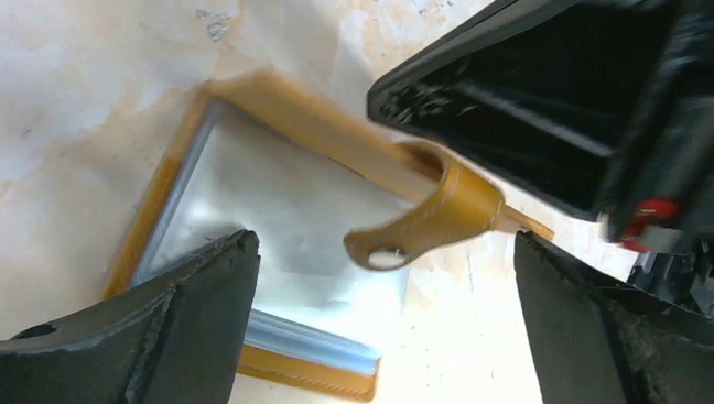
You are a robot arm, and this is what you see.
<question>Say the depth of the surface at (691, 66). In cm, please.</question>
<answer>I'd estimate 9.3 centimetres.</answer>
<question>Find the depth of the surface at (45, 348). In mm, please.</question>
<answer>About 65 millimetres.</answer>
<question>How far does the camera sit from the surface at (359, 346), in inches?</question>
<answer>Maybe 7.6 inches.</answer>
